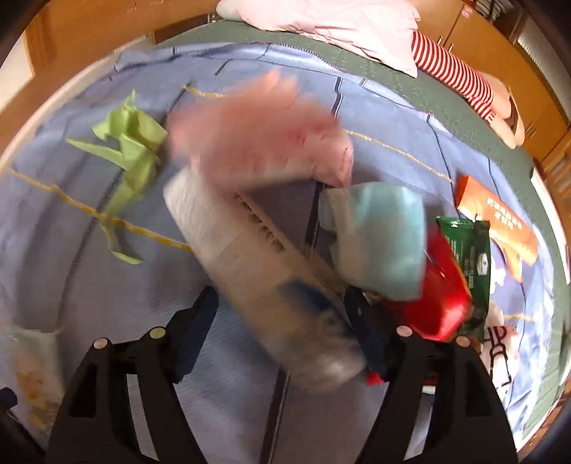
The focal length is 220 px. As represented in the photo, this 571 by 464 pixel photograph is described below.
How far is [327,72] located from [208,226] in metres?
0.228

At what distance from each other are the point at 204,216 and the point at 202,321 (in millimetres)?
47

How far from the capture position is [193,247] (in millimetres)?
98

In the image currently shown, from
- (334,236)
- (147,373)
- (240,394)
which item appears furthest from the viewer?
(334,236)

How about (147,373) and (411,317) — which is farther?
(411,317)

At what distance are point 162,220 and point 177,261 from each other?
0.084 feet

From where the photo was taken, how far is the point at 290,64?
0.199 meters

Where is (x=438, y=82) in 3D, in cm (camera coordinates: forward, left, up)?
(34.6, -38.9, 37.5)

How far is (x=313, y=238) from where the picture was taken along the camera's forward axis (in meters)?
0.117

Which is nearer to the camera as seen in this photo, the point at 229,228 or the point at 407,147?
the point at 229,228

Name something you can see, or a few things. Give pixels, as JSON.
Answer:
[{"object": "orange packet", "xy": [500, 221]}, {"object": "pale blue wad", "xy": [382, 239]}, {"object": "green packet", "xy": [471, 250]}, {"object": "red wrapper", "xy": [443, 300]}]

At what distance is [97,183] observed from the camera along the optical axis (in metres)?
0.107

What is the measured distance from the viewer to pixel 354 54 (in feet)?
0.910

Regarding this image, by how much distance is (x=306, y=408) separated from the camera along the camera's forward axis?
0.261 ft

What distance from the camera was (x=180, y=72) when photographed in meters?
0.169

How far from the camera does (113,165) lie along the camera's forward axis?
0.114 metres

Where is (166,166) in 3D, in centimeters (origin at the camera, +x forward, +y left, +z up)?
(12.0, 7.4, 4.1)

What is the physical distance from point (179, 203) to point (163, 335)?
0.208 feet
